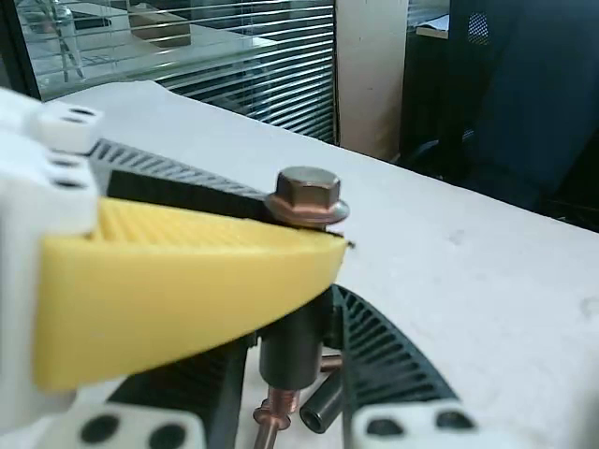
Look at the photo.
camera to the spot at (62, 274) distance pls
In cm, please. Just the number. -> 5.8
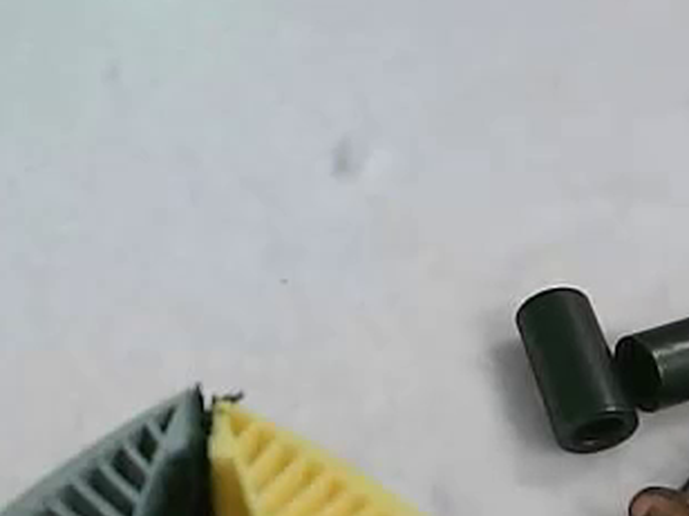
camera to the spot at (473, 309) distance pls
In cm, please. Just the number. -> 27.0
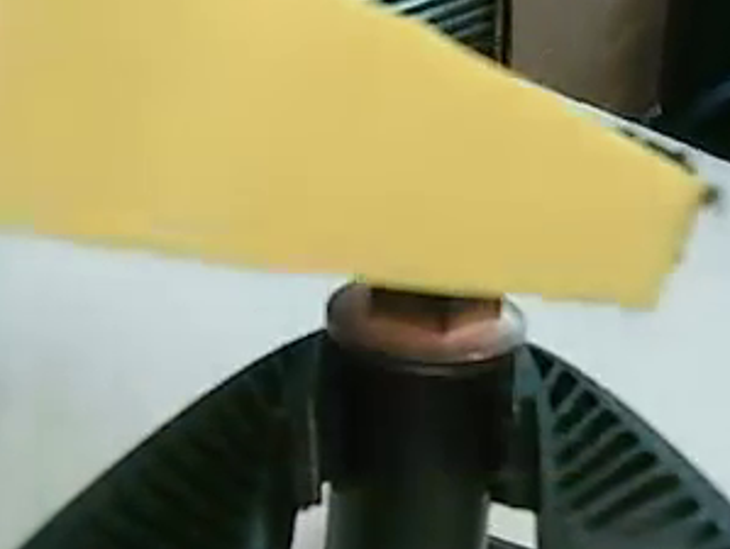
camera to the upright black sleeve at (413, 472) distance pls
In cm, please. Just the number. -> 12.4
